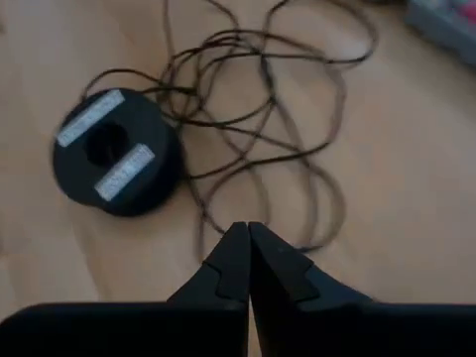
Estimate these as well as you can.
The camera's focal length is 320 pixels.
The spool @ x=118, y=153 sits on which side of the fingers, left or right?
Left.
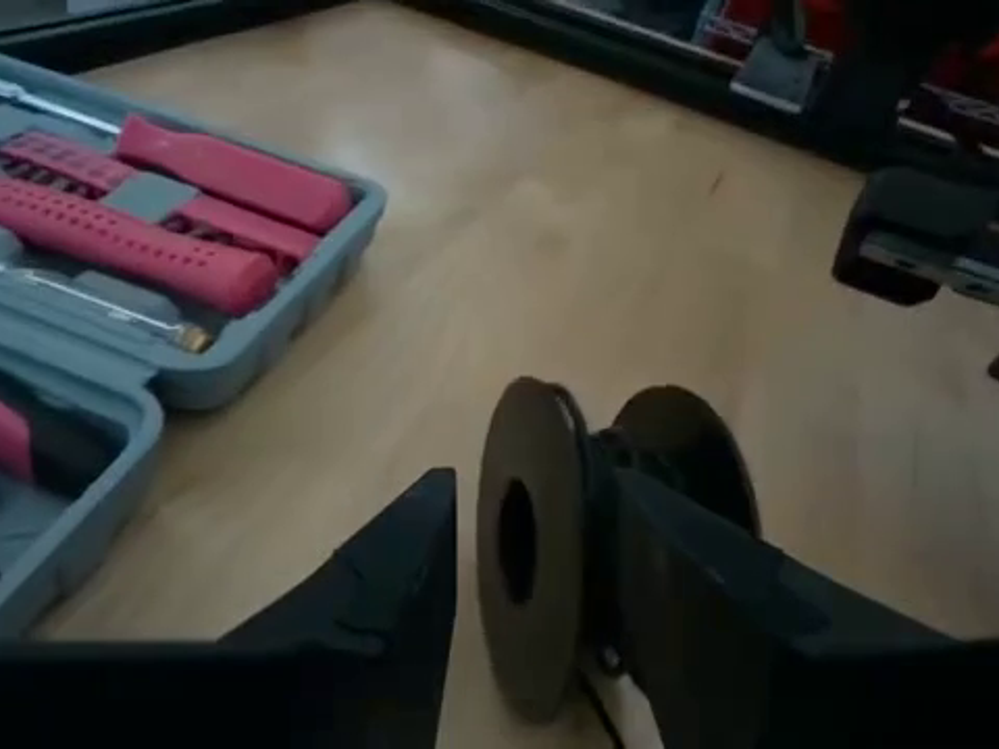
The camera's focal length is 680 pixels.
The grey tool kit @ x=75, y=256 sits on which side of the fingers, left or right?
Left.
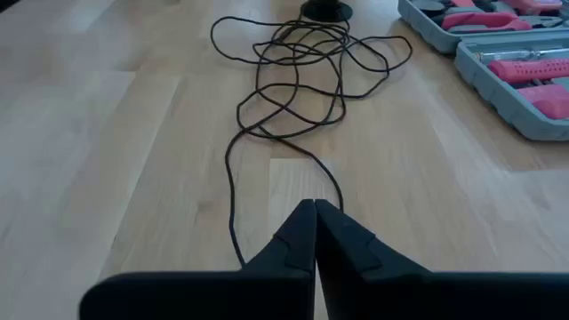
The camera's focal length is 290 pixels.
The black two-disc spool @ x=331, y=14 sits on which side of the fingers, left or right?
Right.
